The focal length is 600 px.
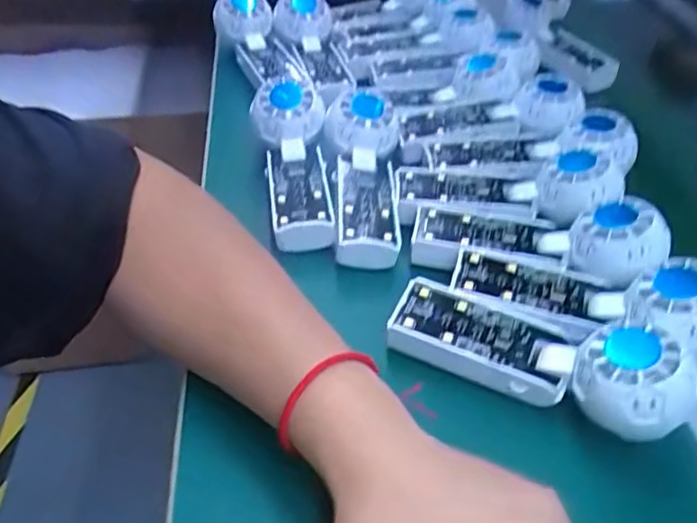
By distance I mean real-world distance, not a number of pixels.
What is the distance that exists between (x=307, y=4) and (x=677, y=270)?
0.497m

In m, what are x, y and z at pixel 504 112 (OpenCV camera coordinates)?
(0.138, -0.132, 0.534)

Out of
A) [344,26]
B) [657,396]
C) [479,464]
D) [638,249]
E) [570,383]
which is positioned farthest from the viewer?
[344,26]

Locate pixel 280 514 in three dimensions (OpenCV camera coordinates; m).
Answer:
(-0.035, 0.131, 0.311)

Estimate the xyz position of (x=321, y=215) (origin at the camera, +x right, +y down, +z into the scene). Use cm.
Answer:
(-2.0, -3.3, 43.6)

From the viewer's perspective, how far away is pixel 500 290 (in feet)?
1.284

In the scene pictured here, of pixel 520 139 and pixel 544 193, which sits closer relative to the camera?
pixel 544 193

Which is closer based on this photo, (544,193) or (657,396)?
(657,396)

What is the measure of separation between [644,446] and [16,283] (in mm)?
349

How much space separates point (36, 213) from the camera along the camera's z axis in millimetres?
301

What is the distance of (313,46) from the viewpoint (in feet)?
2.193

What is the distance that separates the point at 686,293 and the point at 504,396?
0.402ft

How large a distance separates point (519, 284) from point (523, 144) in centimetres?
16.9

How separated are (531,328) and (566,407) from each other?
0.050m

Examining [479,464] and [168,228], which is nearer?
[479,464]

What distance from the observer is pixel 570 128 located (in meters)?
0.498

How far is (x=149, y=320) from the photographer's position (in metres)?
0.351

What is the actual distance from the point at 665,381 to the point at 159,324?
0.275 m

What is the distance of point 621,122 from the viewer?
49.6 cm

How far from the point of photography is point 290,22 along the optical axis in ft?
2.240

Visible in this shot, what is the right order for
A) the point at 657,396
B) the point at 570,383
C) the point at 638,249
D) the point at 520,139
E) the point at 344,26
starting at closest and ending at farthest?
1. the point at 657,396
2. the point at 570,383
3. the point at 638,249
4. the point at 520,139
5. the point at 344,26

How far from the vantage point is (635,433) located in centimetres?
32.5

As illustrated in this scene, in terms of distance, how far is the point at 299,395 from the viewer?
0.285 metres
